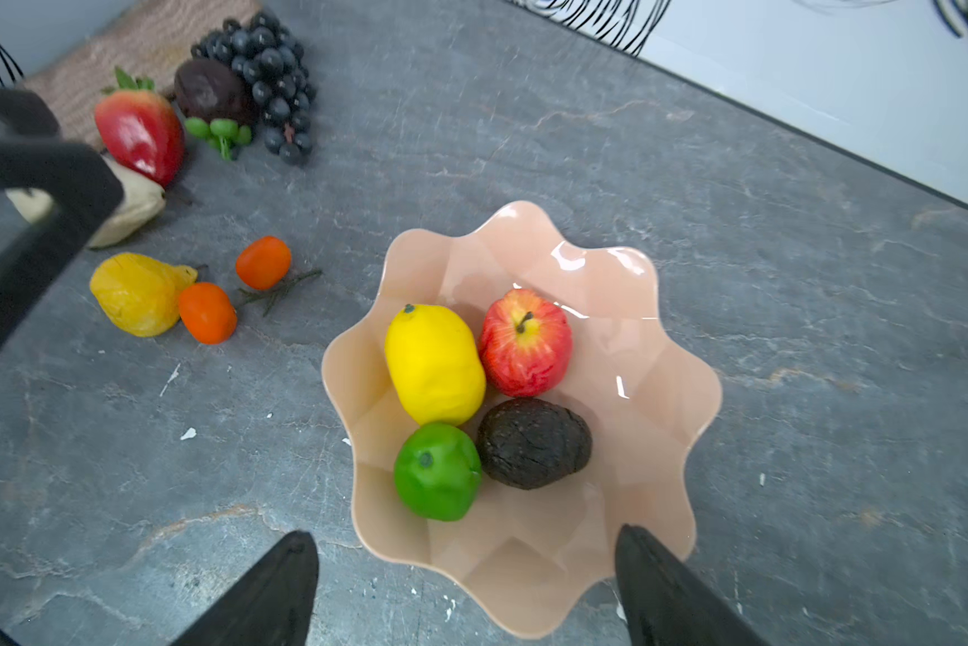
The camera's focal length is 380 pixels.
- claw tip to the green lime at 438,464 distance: 105 millimetres.
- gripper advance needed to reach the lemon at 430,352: 129 millimetres.
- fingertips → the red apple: 160 millimetres.
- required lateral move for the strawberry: Left.
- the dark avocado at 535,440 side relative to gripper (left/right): Right.
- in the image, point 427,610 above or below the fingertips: Below.
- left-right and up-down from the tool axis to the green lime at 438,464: 12 millimetres left, then 60 millimetres down.
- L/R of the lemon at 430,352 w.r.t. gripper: Left.
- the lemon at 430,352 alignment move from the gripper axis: 17 millimetres left, then 21 millimetres down.
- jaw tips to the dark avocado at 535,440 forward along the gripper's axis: 116 millimetres.
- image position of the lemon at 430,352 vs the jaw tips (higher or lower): Higher.
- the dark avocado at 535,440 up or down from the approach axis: Down.
